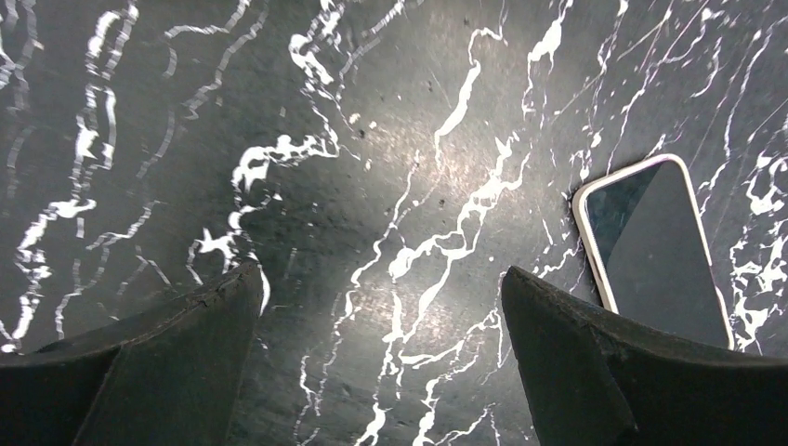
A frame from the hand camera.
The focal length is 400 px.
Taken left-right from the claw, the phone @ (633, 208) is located 16 centimetres to the right.
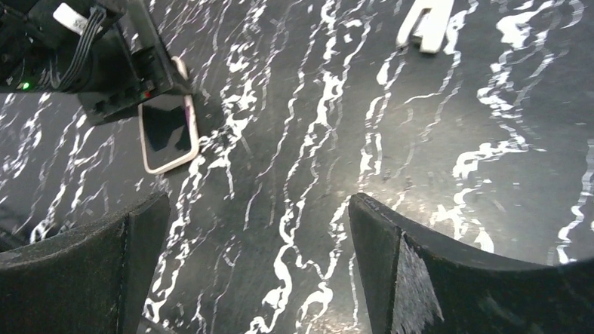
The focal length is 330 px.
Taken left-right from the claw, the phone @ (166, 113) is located 13 centimetres to the left.
